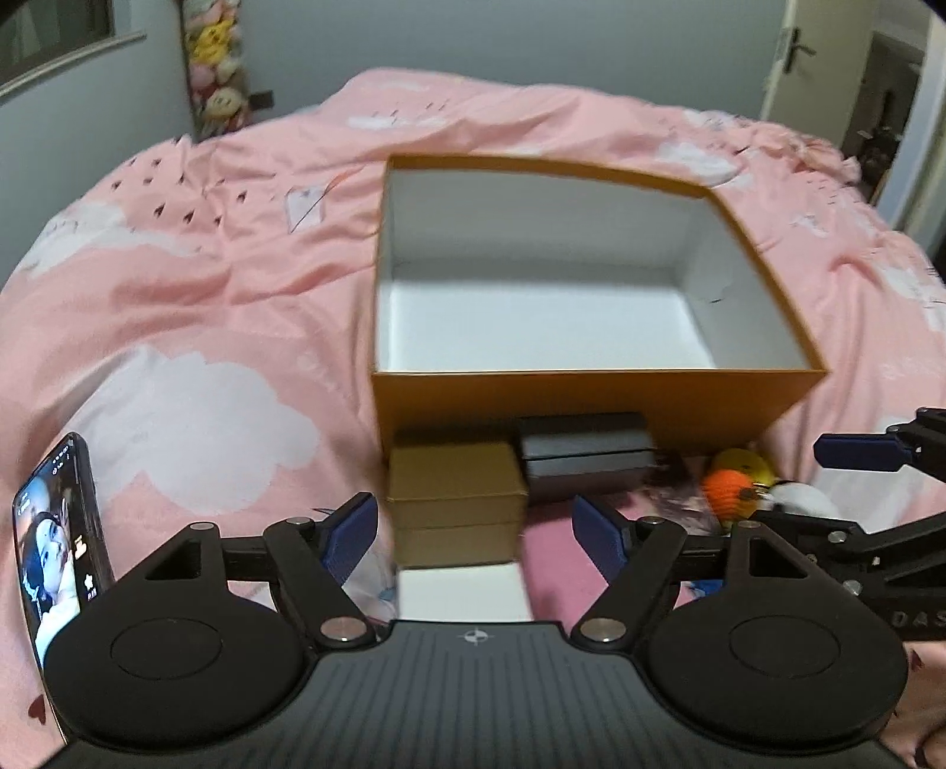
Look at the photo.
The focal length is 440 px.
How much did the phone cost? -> I can't tell from the photo.
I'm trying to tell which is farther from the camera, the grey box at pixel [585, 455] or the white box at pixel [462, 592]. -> grey box
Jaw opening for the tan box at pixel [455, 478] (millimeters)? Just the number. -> 61
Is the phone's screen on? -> Yes, it's lit up.
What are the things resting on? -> A bed with pink, cloud-patterned bedding.
